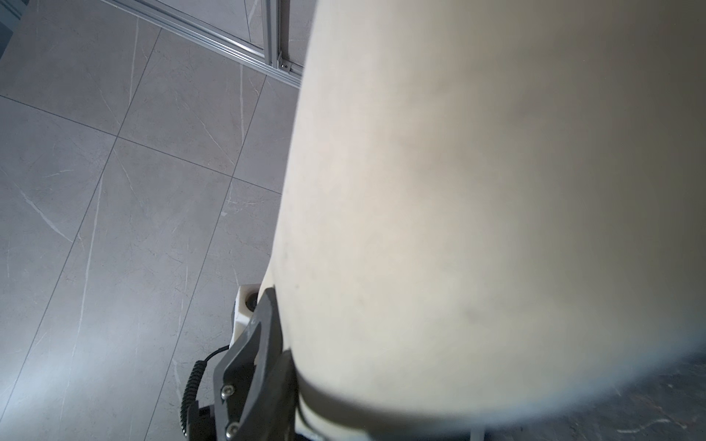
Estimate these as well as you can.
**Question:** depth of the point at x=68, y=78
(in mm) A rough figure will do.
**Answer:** 539

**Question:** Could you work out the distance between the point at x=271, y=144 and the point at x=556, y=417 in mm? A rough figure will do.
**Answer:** 645

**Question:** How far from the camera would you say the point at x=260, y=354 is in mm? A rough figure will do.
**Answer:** 106

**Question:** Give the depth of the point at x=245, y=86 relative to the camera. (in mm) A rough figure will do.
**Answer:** 620

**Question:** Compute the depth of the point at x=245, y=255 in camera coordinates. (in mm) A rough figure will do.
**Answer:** 592

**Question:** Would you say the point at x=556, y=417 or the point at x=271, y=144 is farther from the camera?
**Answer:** point at x=271, y=144

